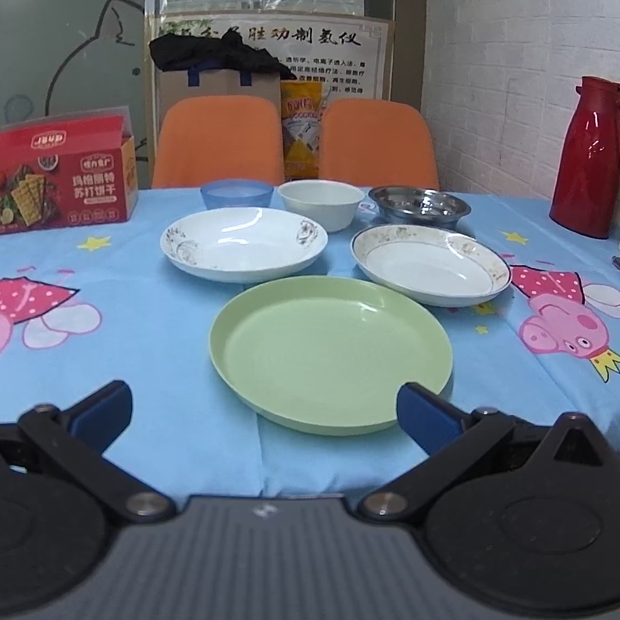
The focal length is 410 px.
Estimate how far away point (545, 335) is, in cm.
30.2
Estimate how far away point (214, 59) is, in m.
1.202
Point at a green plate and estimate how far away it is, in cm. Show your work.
Position in the image: (330, 352)
Edges: (209, 345), (452, 367)
Apparent span = √((452 − 209)² + (367 − 345)²) = 244 px
Real span ≈ 17.5 cm
Distance from the camera = focal length × real span / apparent span = 410 × 17.5 / 244 = 29.4 cm
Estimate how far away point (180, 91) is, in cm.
125.0
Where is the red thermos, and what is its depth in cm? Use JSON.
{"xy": [597, 158], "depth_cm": 51.5}
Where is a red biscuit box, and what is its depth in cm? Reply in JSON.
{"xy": [60, 177], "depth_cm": 50.2}
